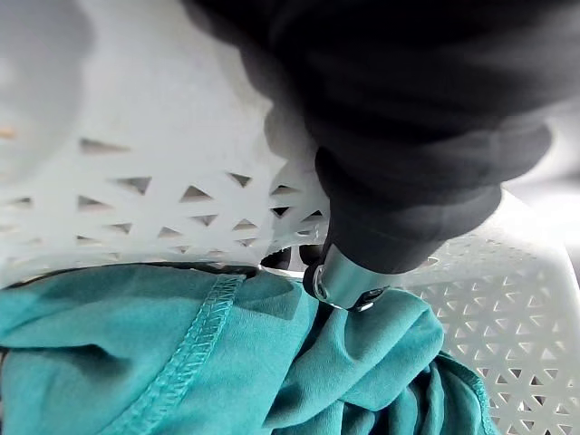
Pixel (109, 255) is how far from pixel (463, 106)? I need it in cm.
10.8 cm
Pixel (314, 127) is how far from pixel (47, 241)? I need it in cm.
8.6 cm
Pixel (188, 188) is how far from pixel (421, 71)? I need it in cm.
6.5 cm
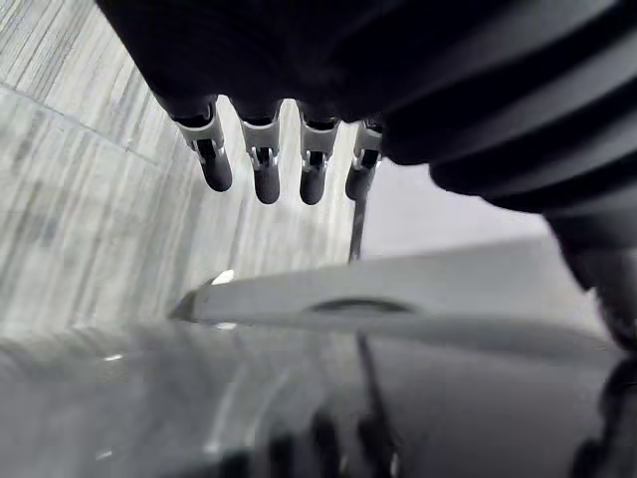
Pixel (311, 227) is how far from pixel (142, 237)? I need it in cm.
41.5 cm
Pixel (204, 113) is how far from pixel (599, 79)? I need it in cm.
11.4 cm
Pixel (181, 304) is how far from pixel (238, 263)? I need it in cm.
14.1 cm
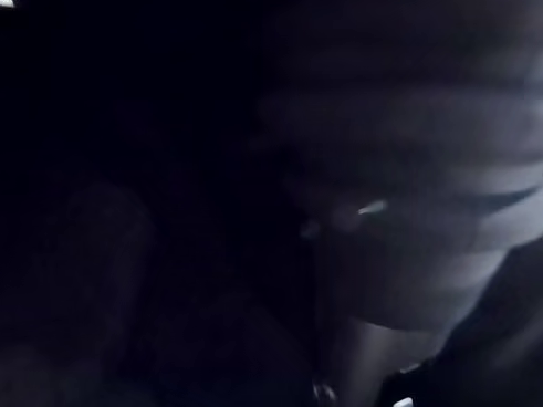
Pixel (493, 334) is how far from pixel (498, 244)? I need it in cm.
2.9 cm
Pixel (487, 136) is how far from pixel (386, 298)? I need it in cm.
3.0 cm
Pixel (430, 23) is how far from pixel (473, 22)? I need it in cm.
0.5 cm
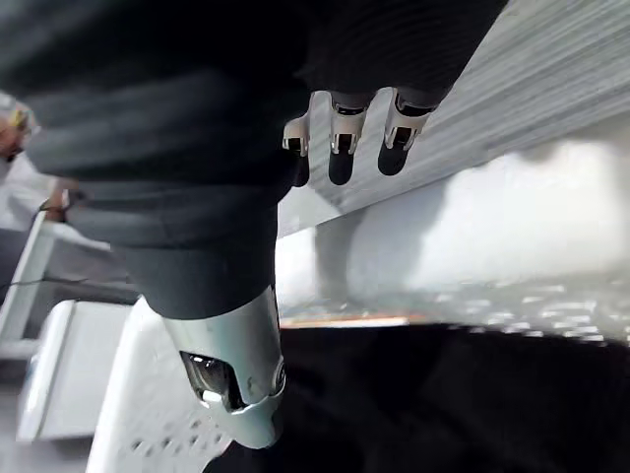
Pixel (551, 178) is how far from pixel (269, 212)? I need it in cm.
11.7 cm
Pixel (404, 139) is how far from pixel (511, 72)? I need it in cm.
67.8 cm
Pixel (571, 303) is how far from pixel (573, 80)? I need it in cm.
68.7 cm
